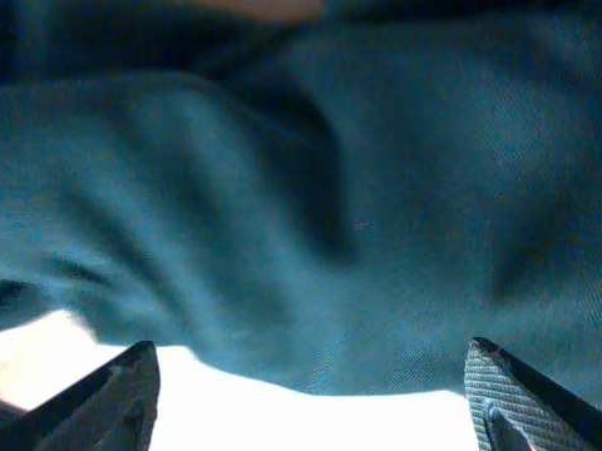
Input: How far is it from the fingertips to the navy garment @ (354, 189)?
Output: 5.5 cm
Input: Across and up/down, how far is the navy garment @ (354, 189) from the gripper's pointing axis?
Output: 1.3 cm right / 2.9 cm up
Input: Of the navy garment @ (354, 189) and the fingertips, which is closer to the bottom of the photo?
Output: the fingertips
